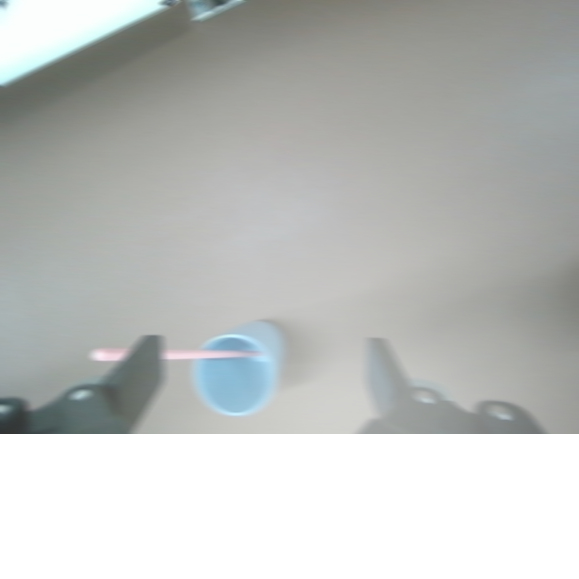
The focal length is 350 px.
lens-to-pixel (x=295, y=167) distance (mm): 438
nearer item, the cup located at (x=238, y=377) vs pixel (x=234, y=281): cup located at (x=238, y=377)
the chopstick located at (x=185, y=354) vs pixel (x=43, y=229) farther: pixel (x=43, y=229)
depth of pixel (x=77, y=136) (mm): 493
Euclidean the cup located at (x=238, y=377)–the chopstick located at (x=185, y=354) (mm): 84
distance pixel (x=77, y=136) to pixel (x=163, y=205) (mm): 169
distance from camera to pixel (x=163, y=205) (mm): 466
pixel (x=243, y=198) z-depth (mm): 447
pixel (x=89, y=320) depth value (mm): 478
